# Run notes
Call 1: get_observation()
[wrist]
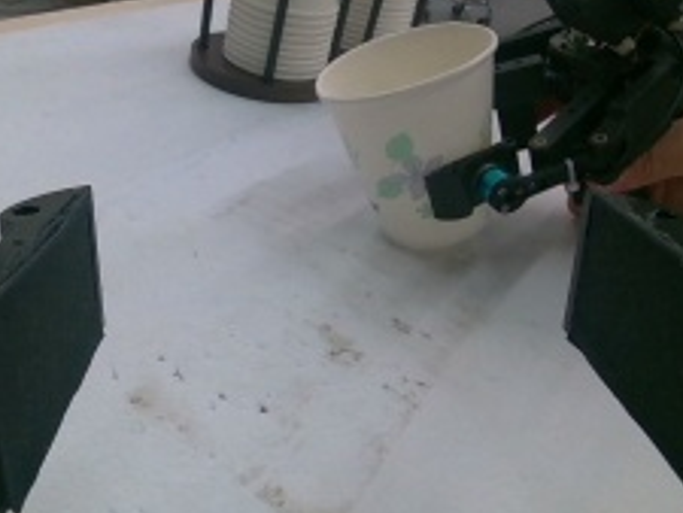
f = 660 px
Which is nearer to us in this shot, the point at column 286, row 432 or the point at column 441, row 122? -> the point at column 286, row 432
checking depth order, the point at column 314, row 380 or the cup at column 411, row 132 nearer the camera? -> the point at column 314, row 380
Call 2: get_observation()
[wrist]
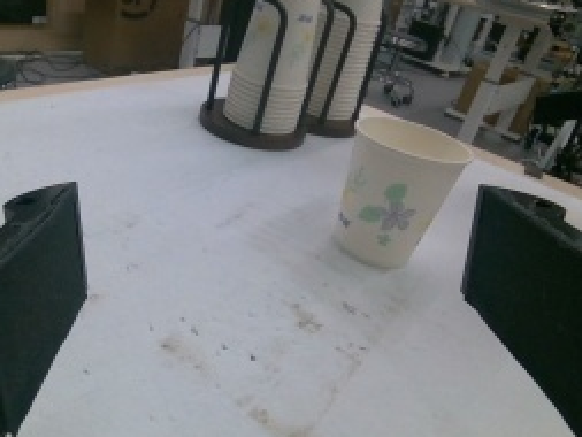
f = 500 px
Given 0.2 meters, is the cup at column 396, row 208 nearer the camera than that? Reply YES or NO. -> NO
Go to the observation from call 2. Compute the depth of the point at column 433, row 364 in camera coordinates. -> 0.264 meters
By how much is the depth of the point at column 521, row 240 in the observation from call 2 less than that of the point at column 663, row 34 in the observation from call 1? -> 0.184 meters
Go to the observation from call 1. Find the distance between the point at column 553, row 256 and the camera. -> 0.341 meters
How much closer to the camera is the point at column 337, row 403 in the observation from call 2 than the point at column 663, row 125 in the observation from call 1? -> 0.051 meters
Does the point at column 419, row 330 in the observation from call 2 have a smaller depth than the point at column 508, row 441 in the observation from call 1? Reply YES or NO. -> NO
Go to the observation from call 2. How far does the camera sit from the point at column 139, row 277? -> 0.257 meters
